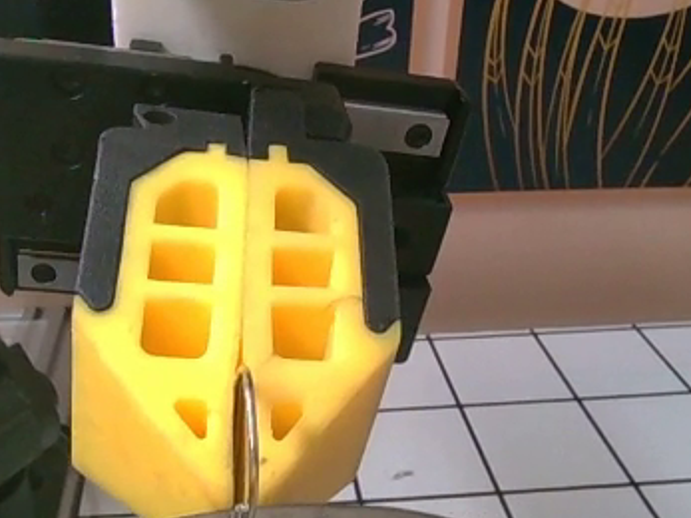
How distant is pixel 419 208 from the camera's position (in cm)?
17.8

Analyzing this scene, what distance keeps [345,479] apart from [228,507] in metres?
0.03

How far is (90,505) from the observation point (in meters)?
0.54

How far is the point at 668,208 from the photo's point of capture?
818mm

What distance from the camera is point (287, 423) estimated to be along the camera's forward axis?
11.4cm

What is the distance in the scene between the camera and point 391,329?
12.5 cm

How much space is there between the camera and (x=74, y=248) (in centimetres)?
17.0

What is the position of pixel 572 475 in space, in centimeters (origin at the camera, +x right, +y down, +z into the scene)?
(16.6, 15.9, 59.4)

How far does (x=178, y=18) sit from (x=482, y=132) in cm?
61.0

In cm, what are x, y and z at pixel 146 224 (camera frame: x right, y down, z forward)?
(-3.2, -0.6, 12.4)

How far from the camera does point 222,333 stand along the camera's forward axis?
11.7cm

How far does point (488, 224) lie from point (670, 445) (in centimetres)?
26.5

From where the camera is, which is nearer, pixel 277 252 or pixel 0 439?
pixel 277 252

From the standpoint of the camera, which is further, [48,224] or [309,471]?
[48,224]

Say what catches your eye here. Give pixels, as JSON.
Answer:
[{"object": "thin silver metal keyring", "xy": [245, 431]}]

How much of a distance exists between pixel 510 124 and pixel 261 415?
0.68 meters

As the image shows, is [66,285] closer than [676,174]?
Yes

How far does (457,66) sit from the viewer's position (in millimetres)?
720
